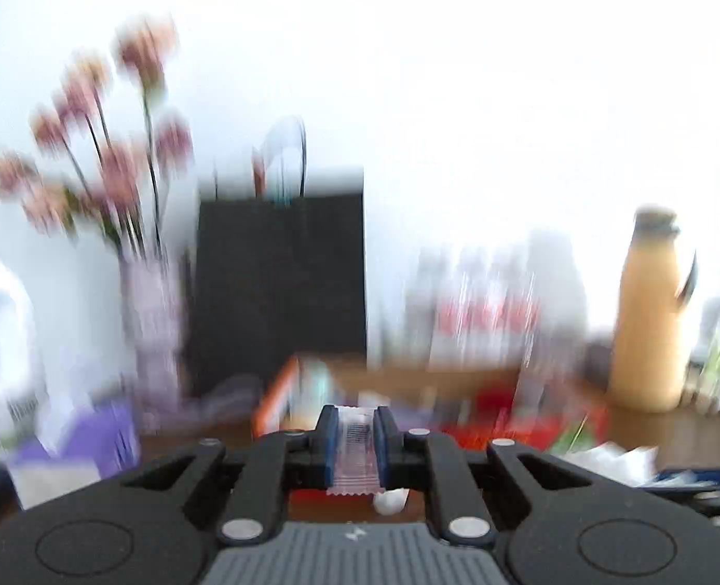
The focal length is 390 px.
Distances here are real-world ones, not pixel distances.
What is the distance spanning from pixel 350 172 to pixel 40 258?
68.6 cm

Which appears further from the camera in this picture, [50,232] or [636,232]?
[50,232]

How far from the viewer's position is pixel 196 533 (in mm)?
51

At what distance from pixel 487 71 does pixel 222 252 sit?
58.0 centimetres

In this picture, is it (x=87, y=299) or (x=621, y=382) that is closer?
(x=621, y=382)

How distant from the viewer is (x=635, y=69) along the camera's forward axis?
63.0 centimetres

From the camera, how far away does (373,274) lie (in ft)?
2.146

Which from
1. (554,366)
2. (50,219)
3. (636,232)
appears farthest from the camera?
(554,366)

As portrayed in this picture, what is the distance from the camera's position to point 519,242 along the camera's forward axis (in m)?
0.656

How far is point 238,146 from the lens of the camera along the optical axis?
63.1cm

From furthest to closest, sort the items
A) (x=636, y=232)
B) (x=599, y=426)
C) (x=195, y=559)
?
(x=636, y=232), (x=599, y=426), (x=195, y=559)

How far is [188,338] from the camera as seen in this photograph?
0.569m

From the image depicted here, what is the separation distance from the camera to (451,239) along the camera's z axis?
65.3 centimetres

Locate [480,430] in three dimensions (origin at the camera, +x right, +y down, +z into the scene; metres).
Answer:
(0.105, 0.118, 0.310)

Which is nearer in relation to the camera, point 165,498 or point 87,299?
point 165,498

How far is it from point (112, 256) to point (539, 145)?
837 mm

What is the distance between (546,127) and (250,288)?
612 mm

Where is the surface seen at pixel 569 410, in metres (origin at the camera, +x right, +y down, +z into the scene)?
(0.229, 0.125, 0.363)

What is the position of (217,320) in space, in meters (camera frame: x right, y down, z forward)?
(-0.207, 0.039, 0.537)

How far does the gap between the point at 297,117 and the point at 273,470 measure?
66.0cm

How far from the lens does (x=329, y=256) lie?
53.7cm

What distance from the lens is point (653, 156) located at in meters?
0.649

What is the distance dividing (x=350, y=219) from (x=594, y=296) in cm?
50.5
